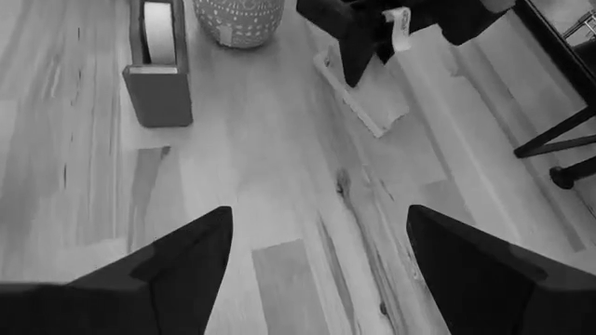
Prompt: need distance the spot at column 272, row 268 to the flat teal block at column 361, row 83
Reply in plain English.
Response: Straight-line distance, the spot at column 272, row 268 to the flat teal block at column 361, row 83: 21.0 centimetres.

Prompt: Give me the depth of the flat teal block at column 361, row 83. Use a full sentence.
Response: The camera is separated from the flat teal block at column 361, row 83 by 32.4 centimetres.

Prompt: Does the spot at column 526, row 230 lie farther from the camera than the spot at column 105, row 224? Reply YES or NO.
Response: YES.

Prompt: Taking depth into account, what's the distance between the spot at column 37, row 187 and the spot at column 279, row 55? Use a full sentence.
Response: The distance from the spot at column 37, row 187 to the spot at column 279, row 55 is 25.8 centimetres.

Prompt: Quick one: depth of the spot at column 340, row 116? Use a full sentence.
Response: The scene depth at the spot at column 340, row 116 is 32.6 centimetres.

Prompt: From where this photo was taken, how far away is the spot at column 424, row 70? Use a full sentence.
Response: The spot at column 424, row 70 lies at roughly 39.6 centimetres from the camera.

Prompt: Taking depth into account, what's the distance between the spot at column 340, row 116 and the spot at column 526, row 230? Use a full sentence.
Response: The spot at column 340, row 116 and the spot at column 526, row 230 are 22.9 centimetres apart.

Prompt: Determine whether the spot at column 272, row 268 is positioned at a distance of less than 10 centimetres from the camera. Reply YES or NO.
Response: NO.

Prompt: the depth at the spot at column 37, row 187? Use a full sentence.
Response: The distance between the lens and the spot at column 37, row 187 is 22.5 centimetres.

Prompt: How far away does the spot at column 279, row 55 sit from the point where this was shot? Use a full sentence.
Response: The distance between the lens and the spot at column 279, row 55 is 34.8 centimetres.

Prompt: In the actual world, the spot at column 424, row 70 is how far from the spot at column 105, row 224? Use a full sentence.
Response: distance from the spot at column 424, row 70 to the spot at column 105, row 224 is roughly 39.3 centimetres

